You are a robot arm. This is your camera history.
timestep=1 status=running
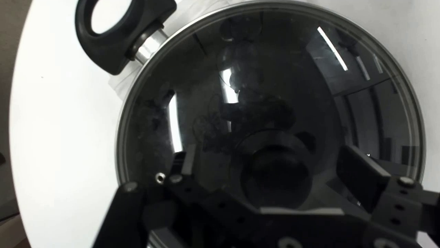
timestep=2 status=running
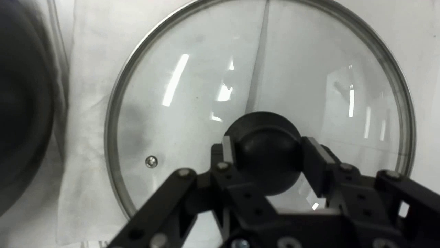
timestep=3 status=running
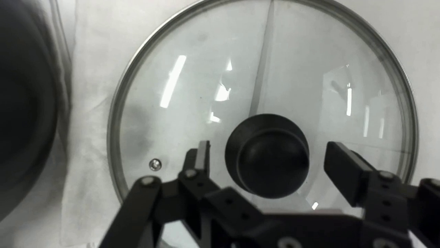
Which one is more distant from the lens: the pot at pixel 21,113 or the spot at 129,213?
The pot at pixel 21,113.
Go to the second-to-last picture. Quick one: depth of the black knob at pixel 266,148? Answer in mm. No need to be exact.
About 155 millimeters.
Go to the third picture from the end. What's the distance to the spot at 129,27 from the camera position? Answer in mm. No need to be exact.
About 194 millimeters.
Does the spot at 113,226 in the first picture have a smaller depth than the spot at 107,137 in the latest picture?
Yes.
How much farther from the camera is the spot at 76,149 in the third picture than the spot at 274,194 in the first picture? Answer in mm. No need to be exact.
51 millimeters.
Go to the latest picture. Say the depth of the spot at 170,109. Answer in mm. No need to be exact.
About 206 millimeters.
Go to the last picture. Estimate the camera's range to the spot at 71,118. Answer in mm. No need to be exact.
About 205 millimeters.
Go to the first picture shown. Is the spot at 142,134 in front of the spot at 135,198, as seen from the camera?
No.
